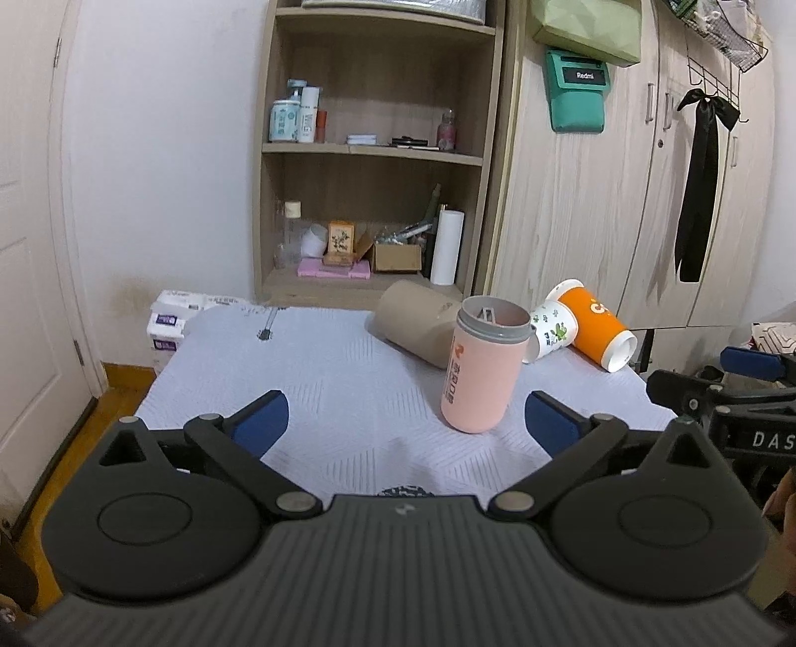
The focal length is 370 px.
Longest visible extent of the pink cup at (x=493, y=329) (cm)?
Around 12.0 cm
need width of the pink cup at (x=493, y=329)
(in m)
Around 0.059 m
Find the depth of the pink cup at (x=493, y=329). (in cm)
Around 26.7 cm
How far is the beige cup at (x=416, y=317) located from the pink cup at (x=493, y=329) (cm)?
Around 13.9 cm
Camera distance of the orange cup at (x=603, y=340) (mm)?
Around 425 mm
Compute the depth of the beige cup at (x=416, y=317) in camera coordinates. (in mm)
Around 396 mm
